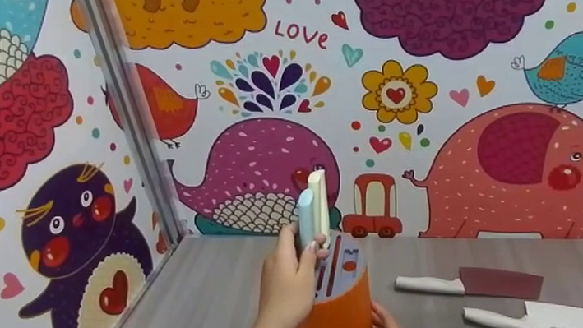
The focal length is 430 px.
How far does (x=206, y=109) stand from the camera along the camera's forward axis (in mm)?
913

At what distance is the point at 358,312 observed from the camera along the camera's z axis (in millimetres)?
590

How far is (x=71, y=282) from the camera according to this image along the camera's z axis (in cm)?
82.1

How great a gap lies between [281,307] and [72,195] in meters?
0.497

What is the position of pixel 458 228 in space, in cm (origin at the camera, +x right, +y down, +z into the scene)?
(37.1, 14.5, 90.6)

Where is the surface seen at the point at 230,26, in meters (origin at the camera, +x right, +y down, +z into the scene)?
(-0.107, -0.249, 0.812)

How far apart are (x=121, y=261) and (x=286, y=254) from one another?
528 millimetres

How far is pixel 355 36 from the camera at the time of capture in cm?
75.9

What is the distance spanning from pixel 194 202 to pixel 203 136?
0.181 metres

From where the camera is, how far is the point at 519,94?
0.727 meters

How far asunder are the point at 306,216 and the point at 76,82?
0.516 meters

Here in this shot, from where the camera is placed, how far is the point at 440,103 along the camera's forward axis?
77.7 cm

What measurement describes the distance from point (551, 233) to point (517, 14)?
487 mm

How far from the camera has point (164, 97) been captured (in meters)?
0.919

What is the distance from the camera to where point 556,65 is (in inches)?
26.95

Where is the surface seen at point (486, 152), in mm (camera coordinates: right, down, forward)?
(388, -22, 802)

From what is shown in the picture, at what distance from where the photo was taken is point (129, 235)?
3.180 feet

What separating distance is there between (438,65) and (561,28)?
21.6 cm
